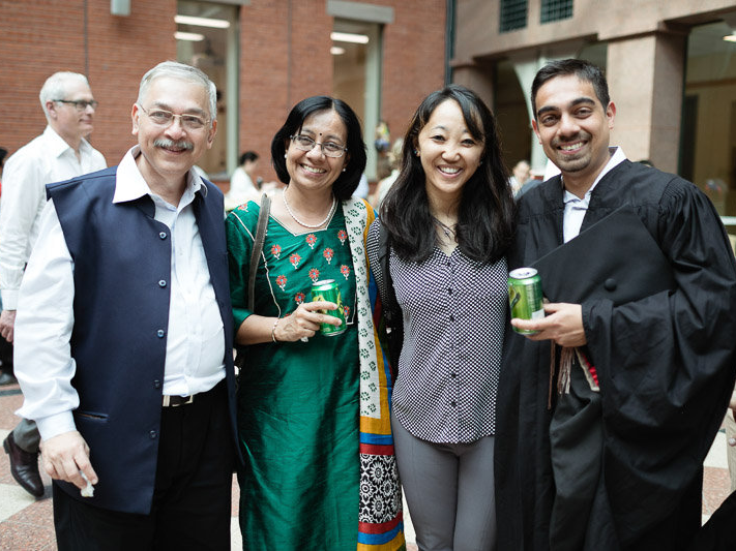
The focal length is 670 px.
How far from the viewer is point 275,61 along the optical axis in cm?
1149

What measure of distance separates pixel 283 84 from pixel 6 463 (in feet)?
28.3

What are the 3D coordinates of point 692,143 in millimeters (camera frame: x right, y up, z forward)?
(4866, 1991, 10143)

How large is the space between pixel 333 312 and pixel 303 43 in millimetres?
10399

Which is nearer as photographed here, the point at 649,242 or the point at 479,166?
the point at 649,242

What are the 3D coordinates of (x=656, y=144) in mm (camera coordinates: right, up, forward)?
(4021, 1831, 9396)

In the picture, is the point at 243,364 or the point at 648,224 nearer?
the point at 648,224

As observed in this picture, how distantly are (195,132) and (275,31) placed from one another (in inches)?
397

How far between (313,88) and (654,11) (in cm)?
557

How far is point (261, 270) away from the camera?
2438 mm

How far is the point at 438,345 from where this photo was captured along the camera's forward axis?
2.30 metres

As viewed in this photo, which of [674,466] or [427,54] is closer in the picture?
[674,466]

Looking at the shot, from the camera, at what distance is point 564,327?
6.28ft

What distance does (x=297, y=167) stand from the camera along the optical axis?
2.49 meters

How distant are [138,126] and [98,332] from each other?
2.21ft

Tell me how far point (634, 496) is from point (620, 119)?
28.6 feet

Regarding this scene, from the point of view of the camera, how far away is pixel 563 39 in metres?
10.5

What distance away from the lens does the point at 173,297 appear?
2077 mm

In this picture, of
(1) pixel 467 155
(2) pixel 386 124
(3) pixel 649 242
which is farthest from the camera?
(2) pixel 386 124

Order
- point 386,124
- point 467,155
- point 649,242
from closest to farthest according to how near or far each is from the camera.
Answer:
point 649,242 < point 467,155 < point 386,124

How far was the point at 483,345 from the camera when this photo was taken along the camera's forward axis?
7.50 ft

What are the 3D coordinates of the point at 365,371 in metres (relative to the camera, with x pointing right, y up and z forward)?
(-0.01, -0.35, 2.47)

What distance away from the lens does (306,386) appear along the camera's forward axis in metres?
2.41
